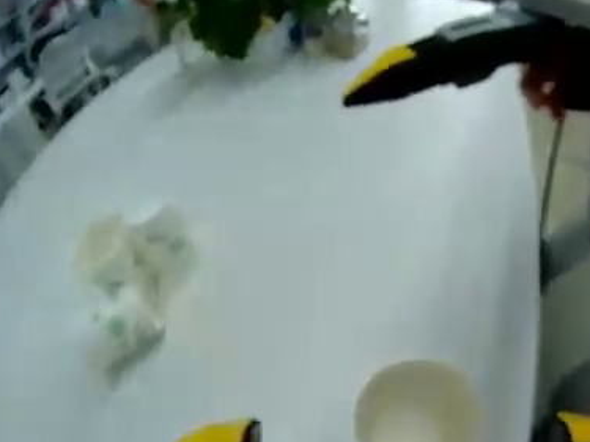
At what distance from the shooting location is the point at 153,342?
12.34 inches

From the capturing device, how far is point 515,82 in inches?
23.16

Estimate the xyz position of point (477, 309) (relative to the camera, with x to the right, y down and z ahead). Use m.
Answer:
(0.169, 0.081, 0.272)

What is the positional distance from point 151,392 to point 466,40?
1.230 ft

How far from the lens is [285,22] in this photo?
0.653 metres

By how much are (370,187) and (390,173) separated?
3.7 centimetres

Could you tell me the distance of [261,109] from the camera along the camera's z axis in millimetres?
581

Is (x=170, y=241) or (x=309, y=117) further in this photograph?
(x=309, y=117)

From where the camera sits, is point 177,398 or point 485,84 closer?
point 177,398

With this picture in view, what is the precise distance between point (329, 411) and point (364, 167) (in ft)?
0.984

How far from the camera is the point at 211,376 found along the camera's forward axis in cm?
27.9

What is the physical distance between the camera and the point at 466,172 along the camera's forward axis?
39.9cm

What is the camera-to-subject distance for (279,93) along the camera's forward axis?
61.6 cm

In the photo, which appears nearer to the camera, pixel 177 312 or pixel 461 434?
pixel 461 434

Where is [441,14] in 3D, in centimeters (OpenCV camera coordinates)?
(46.8, -81.5, 102.2)

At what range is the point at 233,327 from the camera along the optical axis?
30.8 cm

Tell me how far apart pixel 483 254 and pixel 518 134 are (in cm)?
28.1

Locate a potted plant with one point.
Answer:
[238, 0]
